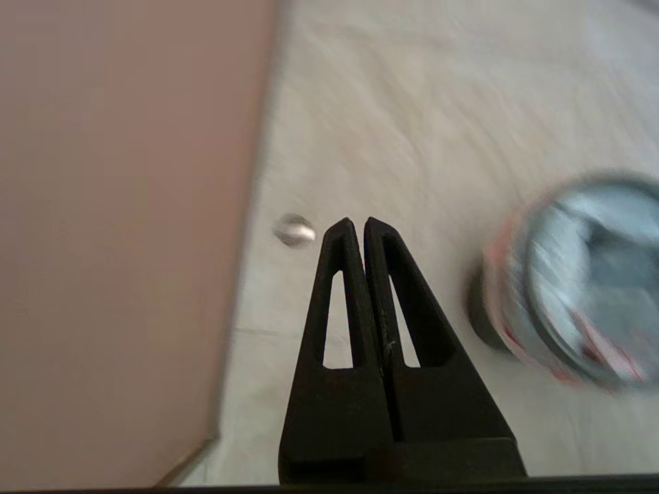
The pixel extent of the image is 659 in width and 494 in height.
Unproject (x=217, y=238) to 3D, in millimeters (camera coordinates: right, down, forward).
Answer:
(-170, -13, 669)

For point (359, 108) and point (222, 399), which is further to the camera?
point (359, 108)

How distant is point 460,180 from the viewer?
856 millimetres

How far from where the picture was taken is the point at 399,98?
90.2cm

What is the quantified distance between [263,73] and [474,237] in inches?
19.56

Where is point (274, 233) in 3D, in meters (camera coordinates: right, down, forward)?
(-0.100, -0.024, 0.798)

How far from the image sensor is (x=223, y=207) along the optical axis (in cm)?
68.9

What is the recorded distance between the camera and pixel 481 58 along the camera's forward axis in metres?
0.94

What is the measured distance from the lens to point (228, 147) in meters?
0.68

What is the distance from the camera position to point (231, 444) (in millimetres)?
709

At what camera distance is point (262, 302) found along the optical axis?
767mm

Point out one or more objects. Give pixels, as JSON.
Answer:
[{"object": "bin", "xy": [482, 316]}]

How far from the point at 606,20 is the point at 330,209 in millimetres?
771

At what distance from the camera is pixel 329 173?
838 millimetres

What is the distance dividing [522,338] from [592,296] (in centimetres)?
14.9

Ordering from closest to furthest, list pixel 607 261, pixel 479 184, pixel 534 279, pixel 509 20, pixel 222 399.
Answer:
pixel 534 279, pixel 607 261, pixel 222 399, pixel 479 184, pixel 509 20

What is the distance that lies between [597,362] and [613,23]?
0.86 metres

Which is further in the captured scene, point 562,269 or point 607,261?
point 607,261
